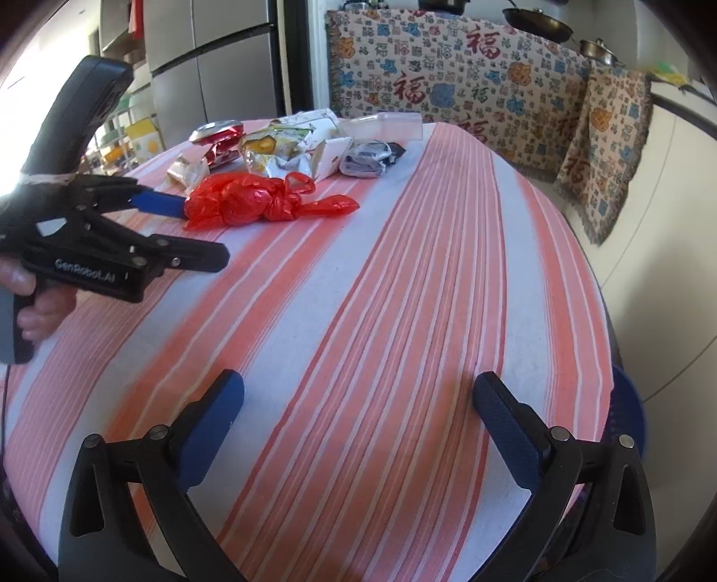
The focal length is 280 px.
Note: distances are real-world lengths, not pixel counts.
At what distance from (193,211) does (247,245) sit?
50mm

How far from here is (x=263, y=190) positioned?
170 millimetres

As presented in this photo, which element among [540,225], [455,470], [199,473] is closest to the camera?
[199,473]

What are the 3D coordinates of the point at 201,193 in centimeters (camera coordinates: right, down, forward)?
(-11.0, -7.4, 16.6)

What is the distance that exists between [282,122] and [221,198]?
164 millimetres

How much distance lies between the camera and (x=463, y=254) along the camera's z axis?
0.163m

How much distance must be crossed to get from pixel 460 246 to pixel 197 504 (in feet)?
0.650

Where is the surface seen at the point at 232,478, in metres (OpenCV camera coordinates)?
(-0.048, 0.071, 0.082)

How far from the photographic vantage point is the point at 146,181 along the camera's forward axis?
0.287m

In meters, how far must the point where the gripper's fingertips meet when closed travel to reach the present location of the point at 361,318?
0.027

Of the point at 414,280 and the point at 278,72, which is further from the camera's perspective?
the point at 278,72

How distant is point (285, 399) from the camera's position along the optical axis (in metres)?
0.107

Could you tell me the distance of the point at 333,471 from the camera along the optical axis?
0.087m

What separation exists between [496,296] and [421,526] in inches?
4.77

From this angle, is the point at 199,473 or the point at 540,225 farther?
the point at 540,225

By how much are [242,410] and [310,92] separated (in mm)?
1078

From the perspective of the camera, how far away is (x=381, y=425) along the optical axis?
10.0cm

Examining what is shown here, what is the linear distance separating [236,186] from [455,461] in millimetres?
201

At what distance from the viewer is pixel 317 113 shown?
28.9 centimetres

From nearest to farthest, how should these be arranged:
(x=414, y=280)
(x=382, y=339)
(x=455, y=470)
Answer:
(x=455, y=470) < (x=382, y=339) < (x=414, y=280)

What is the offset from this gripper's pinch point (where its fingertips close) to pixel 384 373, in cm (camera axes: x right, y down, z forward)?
(1.2, -0.4, -1.3)

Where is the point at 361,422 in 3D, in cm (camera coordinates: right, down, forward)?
(0.3, 5.0, 10.1)

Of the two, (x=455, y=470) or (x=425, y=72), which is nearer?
(x=455, y=470)

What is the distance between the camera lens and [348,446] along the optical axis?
0.094 meters

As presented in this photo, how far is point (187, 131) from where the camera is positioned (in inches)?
40.80

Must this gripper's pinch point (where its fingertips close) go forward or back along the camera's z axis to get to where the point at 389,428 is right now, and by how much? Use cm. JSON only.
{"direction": "back", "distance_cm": 3.0}

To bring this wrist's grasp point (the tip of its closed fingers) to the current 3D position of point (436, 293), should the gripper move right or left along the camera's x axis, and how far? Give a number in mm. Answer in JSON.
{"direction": "right", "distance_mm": 43}
